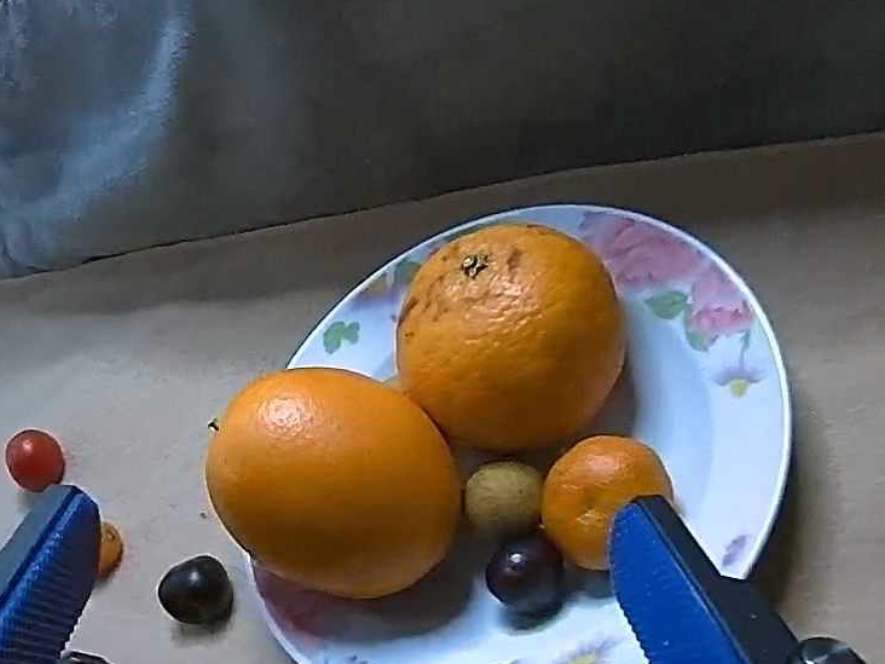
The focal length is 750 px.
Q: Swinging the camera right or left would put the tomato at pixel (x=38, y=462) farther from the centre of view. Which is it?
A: Right
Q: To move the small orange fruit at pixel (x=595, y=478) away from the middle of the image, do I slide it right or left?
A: Right
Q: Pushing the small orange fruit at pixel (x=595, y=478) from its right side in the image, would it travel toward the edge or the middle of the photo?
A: The middle
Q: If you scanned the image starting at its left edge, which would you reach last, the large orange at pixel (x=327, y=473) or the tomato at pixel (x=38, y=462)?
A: The large orange
